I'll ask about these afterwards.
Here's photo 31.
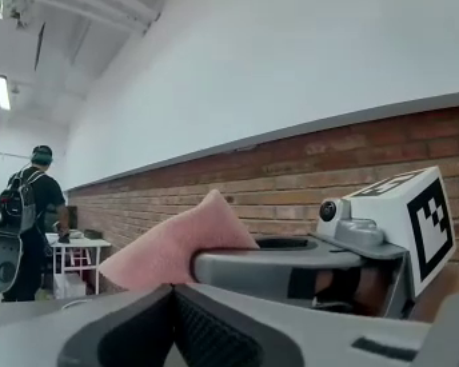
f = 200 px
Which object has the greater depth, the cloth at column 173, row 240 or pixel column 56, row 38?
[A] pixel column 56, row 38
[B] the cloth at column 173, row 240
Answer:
[A] pixel column 56, row 38
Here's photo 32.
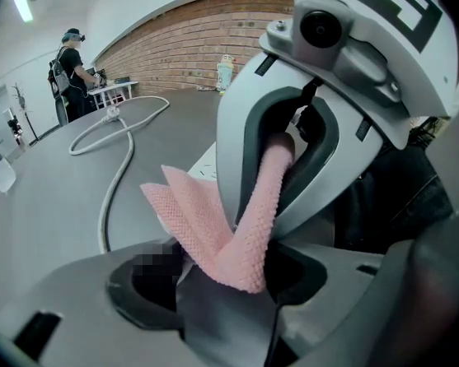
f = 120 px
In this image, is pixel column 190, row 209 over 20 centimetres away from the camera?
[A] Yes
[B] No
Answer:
[B] No
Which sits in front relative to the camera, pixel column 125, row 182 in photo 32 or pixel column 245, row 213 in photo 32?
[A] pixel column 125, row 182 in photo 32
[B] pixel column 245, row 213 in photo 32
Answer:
[B] pixel column 245, row 213 in photo 32
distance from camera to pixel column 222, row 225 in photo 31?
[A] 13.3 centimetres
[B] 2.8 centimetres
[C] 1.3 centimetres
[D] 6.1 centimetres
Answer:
[A] 13.3 centimetres
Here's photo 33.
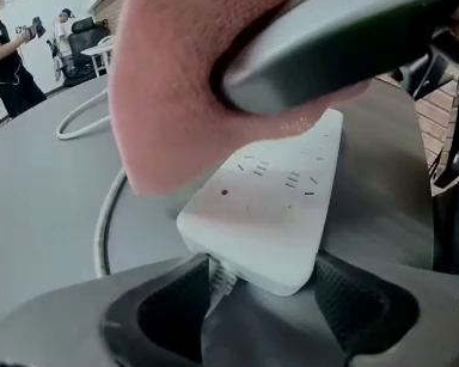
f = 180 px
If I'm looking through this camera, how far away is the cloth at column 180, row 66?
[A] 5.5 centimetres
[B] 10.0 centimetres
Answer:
[A] 5.5 centimetres
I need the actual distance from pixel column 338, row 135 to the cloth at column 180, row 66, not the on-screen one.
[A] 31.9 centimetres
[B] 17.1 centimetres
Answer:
[B] 17.1 centimetres
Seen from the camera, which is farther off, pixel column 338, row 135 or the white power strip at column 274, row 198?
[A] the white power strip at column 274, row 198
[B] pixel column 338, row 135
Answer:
[B] pixel column 338, row 135
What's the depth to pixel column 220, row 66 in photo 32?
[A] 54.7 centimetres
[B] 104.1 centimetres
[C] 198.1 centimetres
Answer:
[A] 54.7 centimetres
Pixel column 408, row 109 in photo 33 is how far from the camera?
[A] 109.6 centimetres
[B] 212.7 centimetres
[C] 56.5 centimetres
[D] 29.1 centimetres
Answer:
[D] 29.1 centimetres
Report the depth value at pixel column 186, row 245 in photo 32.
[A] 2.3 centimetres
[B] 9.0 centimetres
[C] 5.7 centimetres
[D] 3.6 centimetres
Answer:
[B] 9.0 centimetres
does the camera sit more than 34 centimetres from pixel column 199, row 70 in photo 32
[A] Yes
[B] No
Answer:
[A] Yes
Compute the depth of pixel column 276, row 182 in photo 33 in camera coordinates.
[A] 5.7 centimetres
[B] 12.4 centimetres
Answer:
[B] 12.4 centimetres
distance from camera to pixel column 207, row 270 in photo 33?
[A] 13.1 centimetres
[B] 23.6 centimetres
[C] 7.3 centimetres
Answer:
[C] 7.3 centimetres
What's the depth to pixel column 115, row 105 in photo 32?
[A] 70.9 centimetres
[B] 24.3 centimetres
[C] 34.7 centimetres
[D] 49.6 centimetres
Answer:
[C] 34.7 centimetres
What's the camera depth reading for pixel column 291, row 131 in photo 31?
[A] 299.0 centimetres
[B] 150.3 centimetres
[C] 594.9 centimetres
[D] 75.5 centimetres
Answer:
[D] 75.5 centimetres
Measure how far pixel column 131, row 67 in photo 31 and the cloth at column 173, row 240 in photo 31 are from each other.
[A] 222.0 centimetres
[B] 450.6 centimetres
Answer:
[A] 222.0 centimetres
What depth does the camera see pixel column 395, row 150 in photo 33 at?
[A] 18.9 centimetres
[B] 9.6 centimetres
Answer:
[A] 18.9 centimetres
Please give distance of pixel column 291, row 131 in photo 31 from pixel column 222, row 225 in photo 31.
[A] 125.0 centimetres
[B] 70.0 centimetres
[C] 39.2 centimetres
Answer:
[B] 70.0 centimetres
